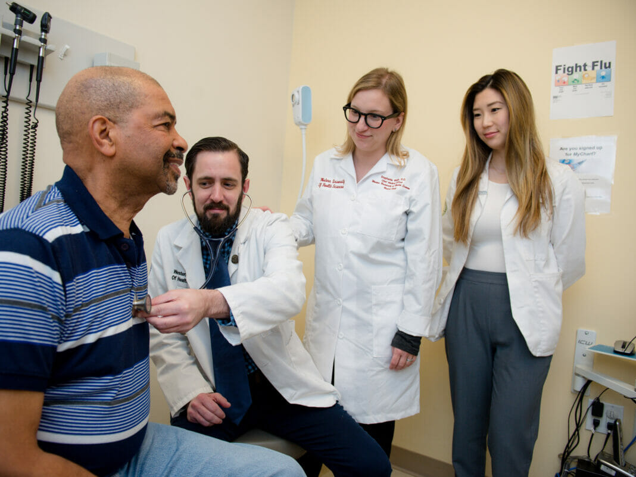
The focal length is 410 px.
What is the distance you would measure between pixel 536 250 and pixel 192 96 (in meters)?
1.50

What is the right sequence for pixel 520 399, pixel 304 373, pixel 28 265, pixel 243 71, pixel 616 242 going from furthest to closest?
pixel 243 71 > pixel 616 242 > pixel 520 399 > pixel 304 373 > pixel 28 265

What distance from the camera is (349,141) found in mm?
1564

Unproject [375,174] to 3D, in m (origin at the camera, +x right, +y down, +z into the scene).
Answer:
(0.20, -0.23, 1.48)

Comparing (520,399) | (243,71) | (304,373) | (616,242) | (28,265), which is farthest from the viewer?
(243,71)

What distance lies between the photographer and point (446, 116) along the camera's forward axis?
1995 mm

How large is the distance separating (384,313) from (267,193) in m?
1.18

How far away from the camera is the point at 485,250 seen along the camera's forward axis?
1.56 metres

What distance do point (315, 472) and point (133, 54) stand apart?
5.26ft

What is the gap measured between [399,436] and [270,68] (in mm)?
2048

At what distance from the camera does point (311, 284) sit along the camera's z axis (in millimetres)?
2349

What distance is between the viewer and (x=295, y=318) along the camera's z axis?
2.31m

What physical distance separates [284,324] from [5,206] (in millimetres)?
893

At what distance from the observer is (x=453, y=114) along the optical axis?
6.49 feet

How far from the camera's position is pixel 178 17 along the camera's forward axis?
171cm

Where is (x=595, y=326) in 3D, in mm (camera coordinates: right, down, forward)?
(1136, 362, 1725)

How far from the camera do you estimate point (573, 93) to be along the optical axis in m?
1.75

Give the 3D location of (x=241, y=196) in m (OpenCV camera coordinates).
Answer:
(-0.24, -0.13, 1.30)

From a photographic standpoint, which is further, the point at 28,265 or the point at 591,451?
the point at 591,451

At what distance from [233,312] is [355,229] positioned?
2.05 ft

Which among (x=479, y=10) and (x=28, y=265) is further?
(x=479, y=10)

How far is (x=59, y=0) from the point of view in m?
1.27
